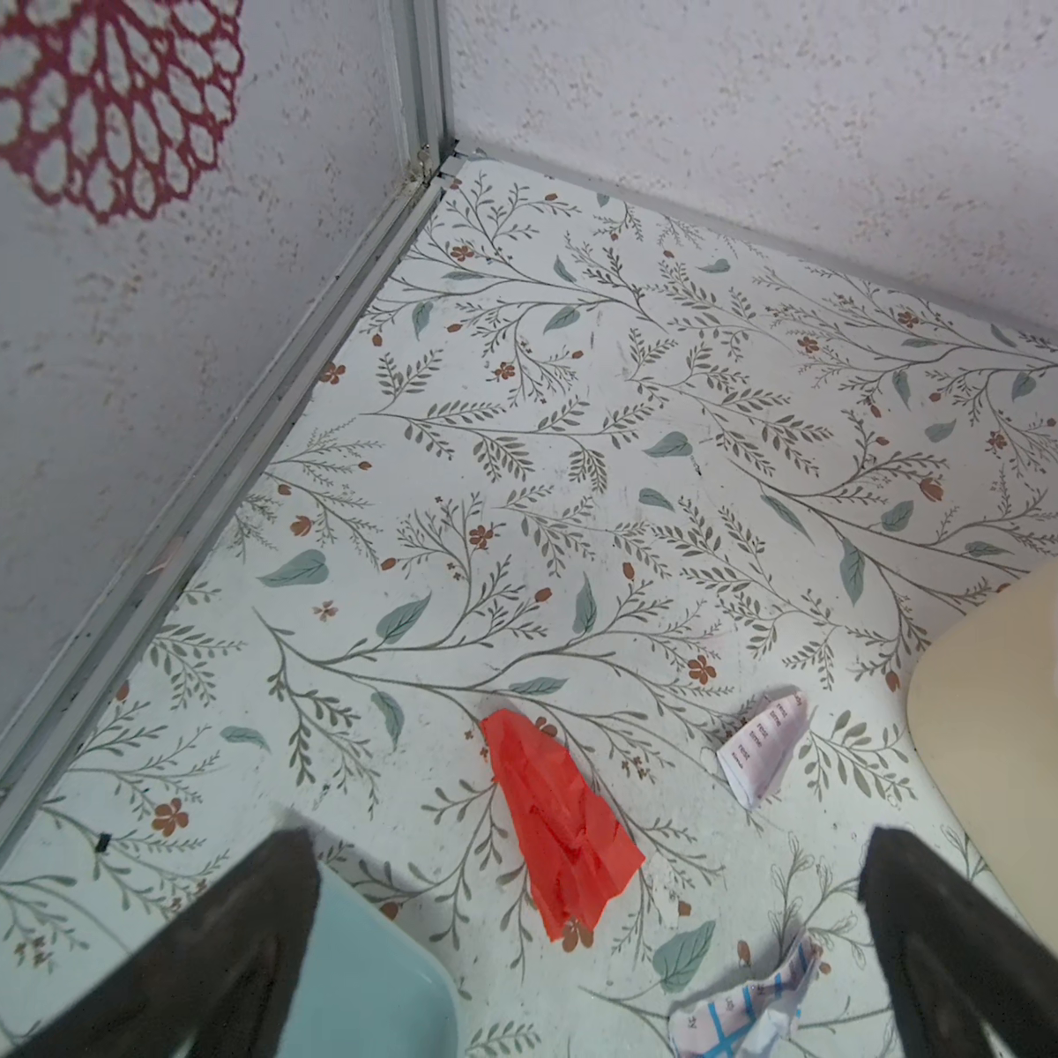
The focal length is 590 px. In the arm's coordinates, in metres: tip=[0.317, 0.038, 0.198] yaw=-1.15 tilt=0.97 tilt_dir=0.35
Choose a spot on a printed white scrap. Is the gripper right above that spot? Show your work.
Printed white scrap: at (760, 745)
Spot straight below the gripper: (542, 870)
Error right in the picture: about 0.107 m
Error up in the picture: about 0.050 m
Picture right, in the arm's axes = (cos(yaw), sin(yaw)) = (cos(-1.15), sin(-1.15)) = (0.408, -0.913)
Picture up, in the arm's axes = (-sin(yaw), cos(yaw)) = (0.913, 0.408)
Move = error right * picture right + error up * picture up = 0.107 * (0.408, -0.913) + 0.050 * (0.913, 0.408) = (0.089, -0.077) m
Target = tip + move = (0.317, 0.038) + (0.089, -0.077) = (0.406, -0.039) m
Distance to move = sqrt(0.089^2 + (-0.077)^2) = 0.118 m
Lined up (within 0.02 m)? 0.118 >= 0.02, so no
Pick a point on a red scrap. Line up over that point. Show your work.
Red scrap: at (558, 824)
Spot straight below the gripper: (542, 870)
Error right in the picture: about 0.007 m
Error up in the picture: about 0.016 m
Picture right, in the arm's axes = (cos(yaw), sin(yaw)) = (cos(-1.15), sin(-1.15)) = (0.408, -0.913)
Picture up, in the arm's axes = (-sin(yaw), cos(yaw)) = (0.913, 0.408)
Move = error right * picture right + error up * picture up = 0.007 * (0.408, -0.913) + 0.016 * (0.913, 0.408) = (0.017, 0.000) m
Target = tip + move = (0.317, 0.038) + (0.017, 0.000) = (0.334, 0.038) m
Distance to move = sqrt(0.017^2 + 0.000^2) = 0.017 m
Lined up to begin with (within 0.02 m)? 0.017 < 0.02, so yes
